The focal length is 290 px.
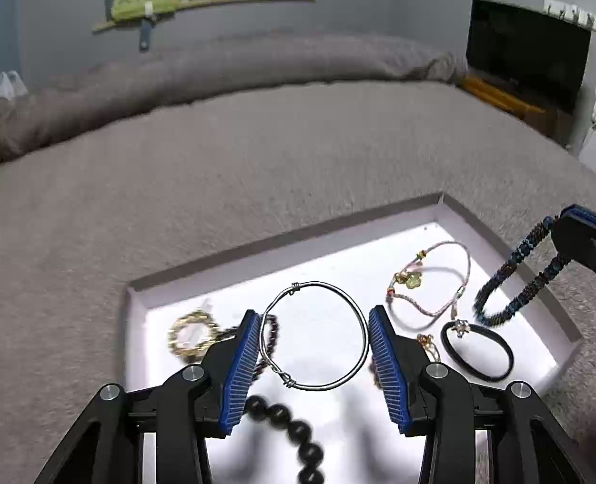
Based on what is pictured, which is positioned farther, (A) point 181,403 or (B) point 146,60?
(B) point 146,60

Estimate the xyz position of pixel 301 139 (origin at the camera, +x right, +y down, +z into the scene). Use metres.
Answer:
(0.005, -0.154, 0.424)

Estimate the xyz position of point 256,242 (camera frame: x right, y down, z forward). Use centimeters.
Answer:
(-3.1, 0.0, 21.7)

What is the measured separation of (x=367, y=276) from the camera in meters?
0.23

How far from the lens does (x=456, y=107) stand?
576 millimetres

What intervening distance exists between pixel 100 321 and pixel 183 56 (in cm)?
69.9

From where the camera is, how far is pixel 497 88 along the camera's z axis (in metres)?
1.05

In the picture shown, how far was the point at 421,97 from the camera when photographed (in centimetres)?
61.4

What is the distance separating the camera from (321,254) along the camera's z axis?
9.60 inches

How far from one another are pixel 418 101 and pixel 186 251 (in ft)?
1.98

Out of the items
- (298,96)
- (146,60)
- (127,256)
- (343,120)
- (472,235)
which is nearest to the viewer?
(472,235)

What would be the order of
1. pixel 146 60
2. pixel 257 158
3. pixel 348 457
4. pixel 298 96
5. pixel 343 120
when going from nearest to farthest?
pixel 348 457 → pixel 257 158 → pixel 343 120 → pixel 298 96 → pixel 146 60

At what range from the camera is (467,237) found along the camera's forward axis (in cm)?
23.5

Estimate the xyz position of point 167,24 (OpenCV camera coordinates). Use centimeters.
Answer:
(-92.2, -148.1, 144.9)

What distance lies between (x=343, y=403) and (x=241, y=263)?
0.12m

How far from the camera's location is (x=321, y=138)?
1.395ft

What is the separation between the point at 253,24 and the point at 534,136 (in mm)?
1984

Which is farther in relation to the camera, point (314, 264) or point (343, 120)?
point (343, 120)

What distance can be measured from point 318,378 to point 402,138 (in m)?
0.39

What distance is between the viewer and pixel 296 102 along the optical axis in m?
0.56

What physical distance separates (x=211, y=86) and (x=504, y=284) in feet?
2.24

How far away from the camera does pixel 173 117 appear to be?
0.54 metres

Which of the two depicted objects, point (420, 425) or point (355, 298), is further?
point (355, 298)
